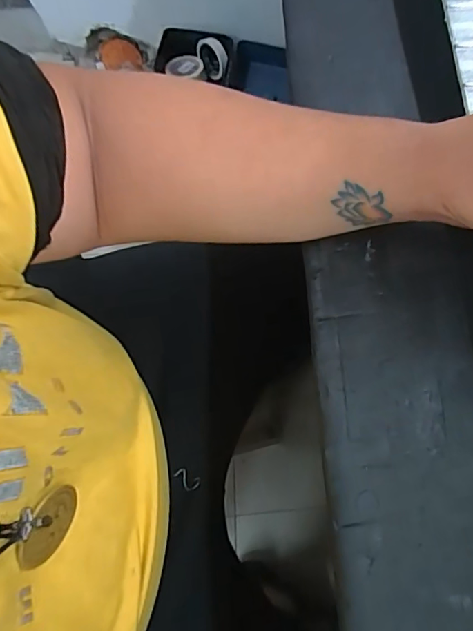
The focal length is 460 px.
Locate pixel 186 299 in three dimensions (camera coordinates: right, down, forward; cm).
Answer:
(-4.2, -1.9, 56.7)

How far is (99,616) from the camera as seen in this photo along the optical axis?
0.328m

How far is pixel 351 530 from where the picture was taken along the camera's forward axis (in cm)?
26.0

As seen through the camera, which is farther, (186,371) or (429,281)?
(186,371)

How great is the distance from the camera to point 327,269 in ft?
1.002

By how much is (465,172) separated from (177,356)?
1.407 ft

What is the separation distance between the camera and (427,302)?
0.287 m

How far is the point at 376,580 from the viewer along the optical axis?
249mm

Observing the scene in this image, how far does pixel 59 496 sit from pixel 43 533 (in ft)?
0.067

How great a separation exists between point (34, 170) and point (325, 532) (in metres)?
0.865

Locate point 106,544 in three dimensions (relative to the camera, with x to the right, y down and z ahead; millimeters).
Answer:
(-76, 154, 349)

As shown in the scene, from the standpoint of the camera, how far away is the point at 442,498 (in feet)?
0.825

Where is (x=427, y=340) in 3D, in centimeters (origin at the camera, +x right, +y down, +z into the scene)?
(12.9, 1.7, 28.2)

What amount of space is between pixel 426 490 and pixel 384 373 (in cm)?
7.4

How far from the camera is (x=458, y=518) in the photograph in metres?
0.247

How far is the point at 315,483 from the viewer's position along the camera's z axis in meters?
0.943

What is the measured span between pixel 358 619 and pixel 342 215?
228mm

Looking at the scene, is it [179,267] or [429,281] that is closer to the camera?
[429,281]

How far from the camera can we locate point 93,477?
34.6 cm

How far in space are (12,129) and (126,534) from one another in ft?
0.884
